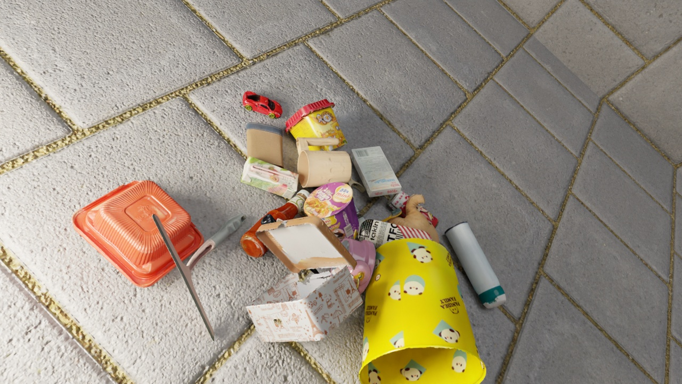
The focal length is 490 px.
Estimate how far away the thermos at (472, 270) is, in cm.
126.1
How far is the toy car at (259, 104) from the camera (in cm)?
122.5
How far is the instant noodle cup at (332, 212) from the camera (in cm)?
107.6
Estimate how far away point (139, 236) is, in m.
0.830
